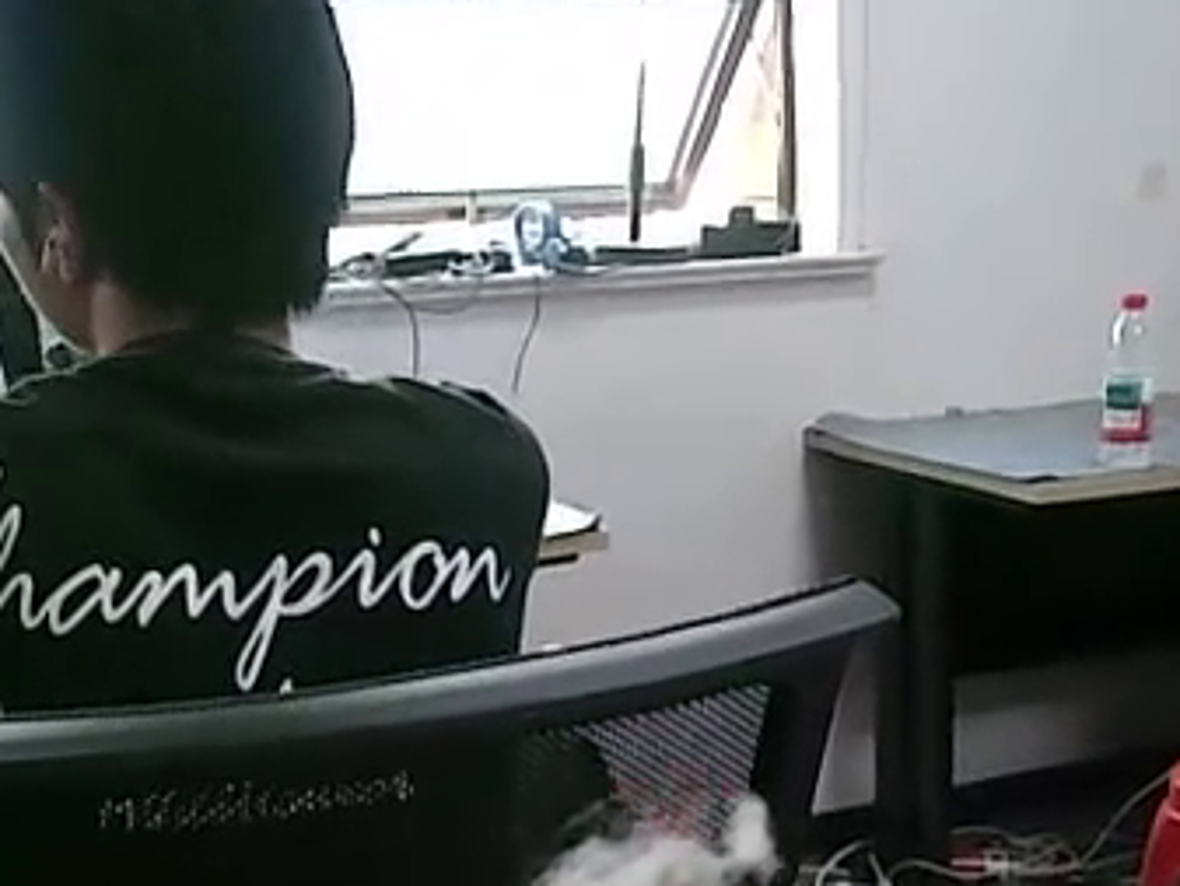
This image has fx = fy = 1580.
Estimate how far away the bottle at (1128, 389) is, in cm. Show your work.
Physical size ≈ 18.6 cm
Endpoints: (1124, 467), (1133, 296)
Size in the image = √((1133 − 1124)² + (467 − 296)²) = 171 px
Depth = focal length × physical size ÷ size in the image = 1580 × 18.6 ÷ 171 = 171.9 cm
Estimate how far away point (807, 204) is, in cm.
209.5
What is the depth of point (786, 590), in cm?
212.1
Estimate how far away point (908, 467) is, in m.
1.854
